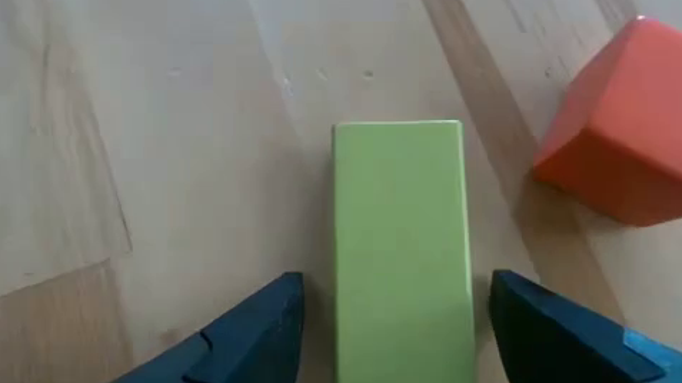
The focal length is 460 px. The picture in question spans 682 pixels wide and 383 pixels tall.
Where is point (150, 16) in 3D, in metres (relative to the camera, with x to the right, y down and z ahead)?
(-0.050, -0.046, 0.125)

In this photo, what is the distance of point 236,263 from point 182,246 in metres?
0.01

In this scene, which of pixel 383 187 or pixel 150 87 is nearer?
pixel 383 187

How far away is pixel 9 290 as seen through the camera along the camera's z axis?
4.42 inches

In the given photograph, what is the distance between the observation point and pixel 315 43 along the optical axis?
12.3 centimetres

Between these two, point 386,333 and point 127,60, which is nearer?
point 386,333

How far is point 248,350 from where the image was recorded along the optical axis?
2.69 inches

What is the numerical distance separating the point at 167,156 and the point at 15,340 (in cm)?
5.6

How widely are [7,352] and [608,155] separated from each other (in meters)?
0.14

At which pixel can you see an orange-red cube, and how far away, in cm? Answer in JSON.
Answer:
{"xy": [654, 122], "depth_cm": 8.3}

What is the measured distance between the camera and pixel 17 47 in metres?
0.12

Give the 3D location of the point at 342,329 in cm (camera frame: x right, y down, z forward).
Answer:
(0.0, 2.7, 8.8)

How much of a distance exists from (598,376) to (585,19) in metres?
0.10

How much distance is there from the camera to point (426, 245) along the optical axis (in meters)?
0.09

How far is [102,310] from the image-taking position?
111 mm

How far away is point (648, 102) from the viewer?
0.275ft

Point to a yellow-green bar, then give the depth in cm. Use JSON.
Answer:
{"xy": [401, 262], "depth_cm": 9.0}

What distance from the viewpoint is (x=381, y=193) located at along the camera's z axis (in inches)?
3.65
